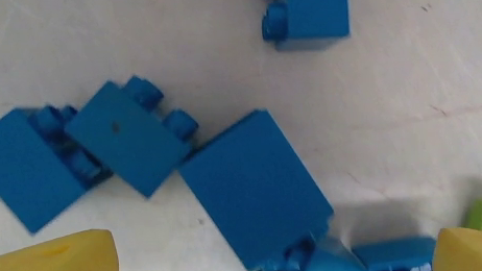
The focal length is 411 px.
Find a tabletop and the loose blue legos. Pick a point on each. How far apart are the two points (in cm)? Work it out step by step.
Tabletop: pixel (465, 53), depth ≈ 16.3 cm
Loose blue legos: pixel (258, 190), depth ≈ 12.1 cm
Offset in the image plane ≈ 9.3 cm
Depth offset = 16.3 − 12.1 = 4.2 cm
Distance = √(offset in the image plane² + depth offset²) = √(9.3² + 4.2²) = 10.2 cm
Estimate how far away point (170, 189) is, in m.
0.15
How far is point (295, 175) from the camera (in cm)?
12.2
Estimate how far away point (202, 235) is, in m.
0.15
